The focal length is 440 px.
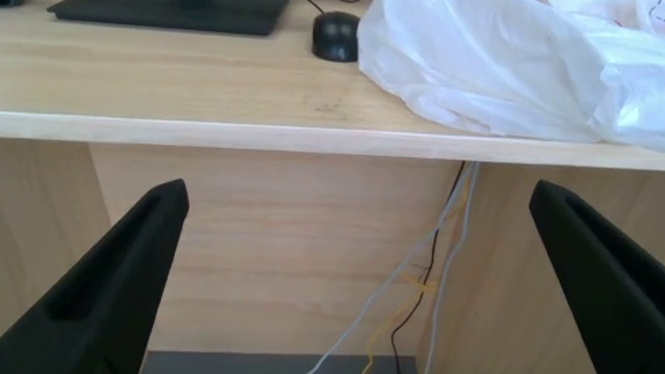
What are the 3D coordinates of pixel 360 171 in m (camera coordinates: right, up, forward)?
(0.052, 0.029, 0.847)

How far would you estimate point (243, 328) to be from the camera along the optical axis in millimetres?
1087

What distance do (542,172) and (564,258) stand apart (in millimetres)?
539

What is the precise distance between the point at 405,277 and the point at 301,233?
0.27 m

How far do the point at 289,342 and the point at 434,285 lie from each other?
1.332ft

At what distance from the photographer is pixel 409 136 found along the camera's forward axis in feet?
1.01

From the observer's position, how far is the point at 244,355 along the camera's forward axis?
3.623ft

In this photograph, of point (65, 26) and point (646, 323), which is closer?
point (646, 323)

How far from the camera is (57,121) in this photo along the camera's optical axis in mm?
304

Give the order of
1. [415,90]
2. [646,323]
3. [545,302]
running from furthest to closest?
[545,302], [415,90], [646,323]

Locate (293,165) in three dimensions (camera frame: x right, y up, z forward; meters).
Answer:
(-0.076, 0.039, 0.837)

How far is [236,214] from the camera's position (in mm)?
893

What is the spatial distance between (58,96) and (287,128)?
176 mm

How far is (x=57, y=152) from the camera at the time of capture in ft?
2.32

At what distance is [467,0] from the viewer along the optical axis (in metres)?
0.29

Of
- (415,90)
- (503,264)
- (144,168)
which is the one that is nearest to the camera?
(415,90)

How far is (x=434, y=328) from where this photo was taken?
3.323ft

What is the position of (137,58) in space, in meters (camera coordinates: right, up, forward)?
(-0.175, 0.114, 0.395)

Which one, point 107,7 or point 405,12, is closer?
point 405,12

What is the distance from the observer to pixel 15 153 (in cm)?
61.3

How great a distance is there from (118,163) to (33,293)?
0.27 meters

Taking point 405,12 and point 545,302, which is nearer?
point 405,12

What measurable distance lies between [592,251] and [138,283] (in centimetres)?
10.2
